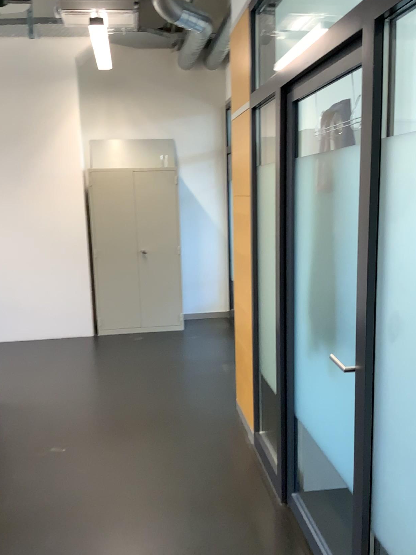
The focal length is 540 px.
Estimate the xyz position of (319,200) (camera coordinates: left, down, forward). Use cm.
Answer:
(-46, -32, 220)

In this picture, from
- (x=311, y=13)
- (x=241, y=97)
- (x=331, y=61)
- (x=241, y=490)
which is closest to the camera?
(x=331, y=61)

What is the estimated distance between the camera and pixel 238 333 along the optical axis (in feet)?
12.0

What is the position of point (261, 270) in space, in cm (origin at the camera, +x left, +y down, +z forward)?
(-30, -4, 305)

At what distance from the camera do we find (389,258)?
60.5 inches

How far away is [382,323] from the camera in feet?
5.18

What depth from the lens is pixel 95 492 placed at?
291 cm

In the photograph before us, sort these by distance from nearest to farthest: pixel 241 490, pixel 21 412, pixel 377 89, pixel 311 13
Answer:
pixel 377 89 → pixel 241 490 → pixel 311 13 → pixel 21 412

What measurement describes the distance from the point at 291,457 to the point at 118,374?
97.3 inches

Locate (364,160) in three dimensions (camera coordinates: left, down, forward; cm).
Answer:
(-46, -34, 156)

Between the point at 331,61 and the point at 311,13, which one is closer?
the point at 331,61

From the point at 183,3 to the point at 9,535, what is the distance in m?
4.08

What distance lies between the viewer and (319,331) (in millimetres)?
2234

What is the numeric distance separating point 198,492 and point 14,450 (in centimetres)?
129

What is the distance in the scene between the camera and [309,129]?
90.8 inches

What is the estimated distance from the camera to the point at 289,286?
2.52 meters

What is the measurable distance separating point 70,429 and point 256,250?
1.80m

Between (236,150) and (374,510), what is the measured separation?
7.39ft

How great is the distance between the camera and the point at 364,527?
1.78 meters

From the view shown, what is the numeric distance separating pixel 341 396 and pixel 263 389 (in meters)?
1.15

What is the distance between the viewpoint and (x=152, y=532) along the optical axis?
255cm
